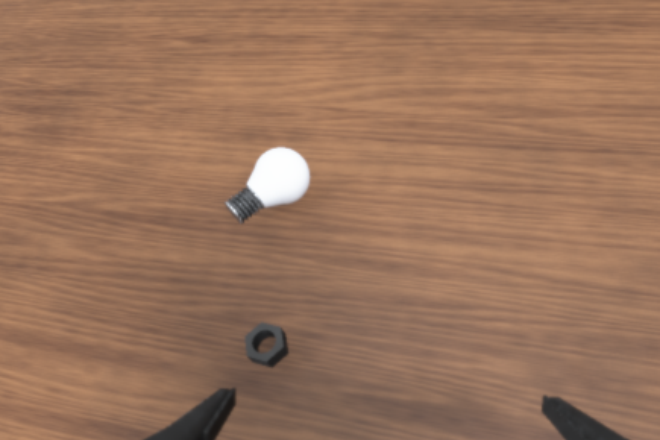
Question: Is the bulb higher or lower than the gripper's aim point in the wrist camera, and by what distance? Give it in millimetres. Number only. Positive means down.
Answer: -61

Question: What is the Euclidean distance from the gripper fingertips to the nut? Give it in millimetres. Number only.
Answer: 90

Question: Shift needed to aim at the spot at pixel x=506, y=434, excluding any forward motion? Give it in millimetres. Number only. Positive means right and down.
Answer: [47, 32]

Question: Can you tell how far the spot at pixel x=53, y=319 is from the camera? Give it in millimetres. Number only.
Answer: 232

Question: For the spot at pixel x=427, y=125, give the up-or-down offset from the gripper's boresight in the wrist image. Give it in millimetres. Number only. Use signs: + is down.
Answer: -94

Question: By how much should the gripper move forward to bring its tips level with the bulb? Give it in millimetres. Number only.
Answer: 104

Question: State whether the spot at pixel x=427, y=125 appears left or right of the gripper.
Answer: right

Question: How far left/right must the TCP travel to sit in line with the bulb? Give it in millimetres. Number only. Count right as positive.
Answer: -50

